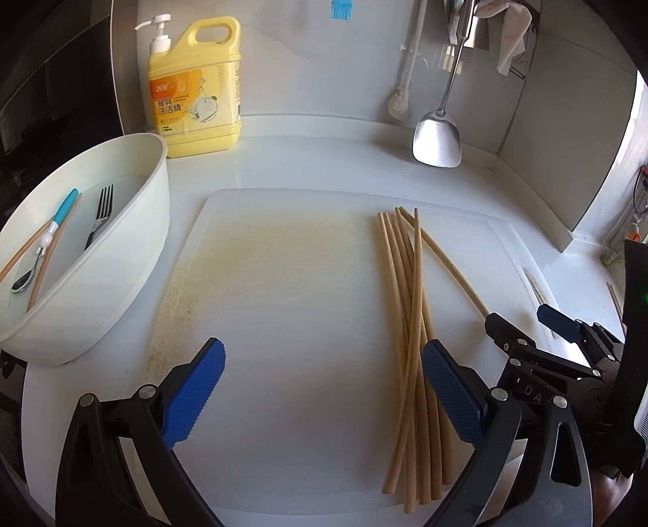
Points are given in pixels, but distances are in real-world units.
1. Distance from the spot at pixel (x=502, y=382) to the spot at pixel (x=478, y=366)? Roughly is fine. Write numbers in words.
Two inches.
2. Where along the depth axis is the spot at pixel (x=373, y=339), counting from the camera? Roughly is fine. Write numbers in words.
Six inches.
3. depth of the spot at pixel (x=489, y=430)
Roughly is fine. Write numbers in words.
Two inches.
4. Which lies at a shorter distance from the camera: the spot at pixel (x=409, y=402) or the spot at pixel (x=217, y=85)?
The spot at pixel (x=409, y=402).
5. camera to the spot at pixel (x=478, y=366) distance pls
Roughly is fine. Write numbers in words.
Six inches.
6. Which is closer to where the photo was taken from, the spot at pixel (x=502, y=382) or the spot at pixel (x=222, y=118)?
The spot at pixel (x=502, y=382).
